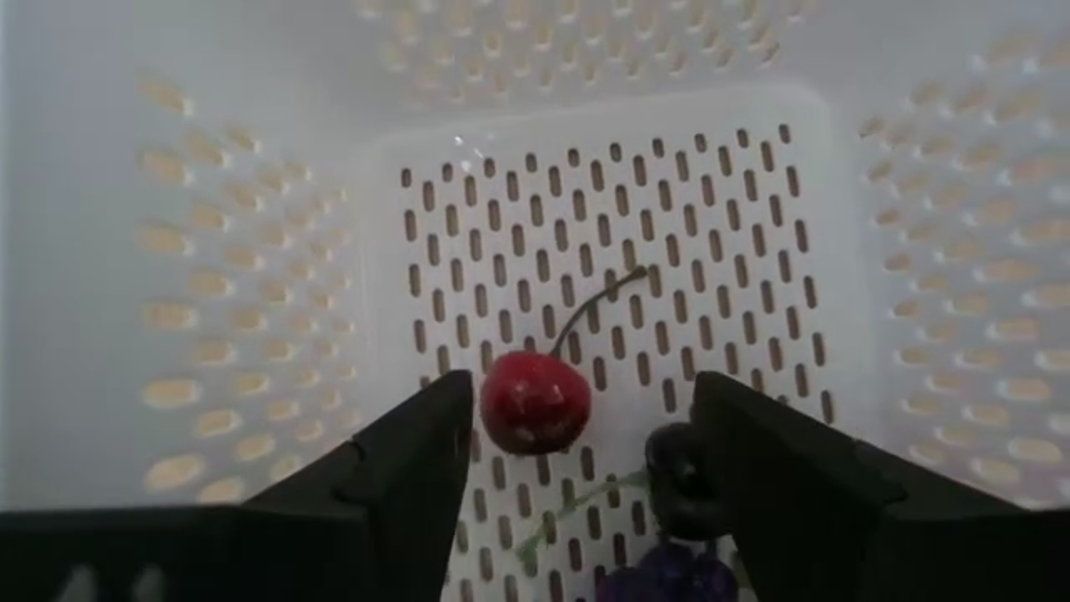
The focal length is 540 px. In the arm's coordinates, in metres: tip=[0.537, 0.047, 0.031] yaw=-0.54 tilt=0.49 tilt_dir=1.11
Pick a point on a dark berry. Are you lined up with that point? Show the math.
Dark berry: pixel (677, 474)
Spot straight below the gripper: (584, 397)
Gap right in the image ≈ 0.019 m
Gap up in the image ≈ -0.016 m
Image right, in the arm's axes = (cos(yaw), sin(yaw)) = (cos(-0.54), sin(-0.54)) = (0.858, -0.514)
Image up, in the arm's axes = (-sin(yaw), cos(yaw)) = (0.514, 0.858)
Move = gap right × image right + gap up × image up = 0.019 × (0.858, -0.514) + (-0.016) × (0.514, 0.858) = (0.008, -0.023) m
Goal = tip + move = (0.537, 0.047) + (0.008, -0.023) = (0.545, 0.024) m
Length of the move = √(0.008² + (-0.023)²) = 0.024 m
Lined up (within 0.02 m)? 0.024 ≥ 0.02, so no
